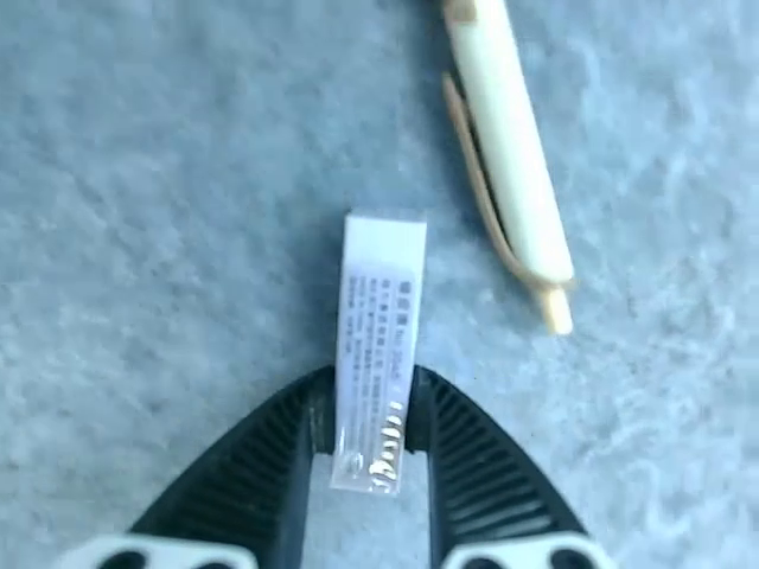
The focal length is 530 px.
- Tell me if the white labelled packet would slide into a 3 centimetres opening without touching the sides. Write 1 for yes and 0 for no.
= 1
- If you measured straight from the cream pen near (504, 155) to the white labelled packet near (382, 279) with a ruler, what would you get in cm? Just the number.
= 3.2
- What's the camera depth reading for the cream pen in cm? Just the number.
= 10.0
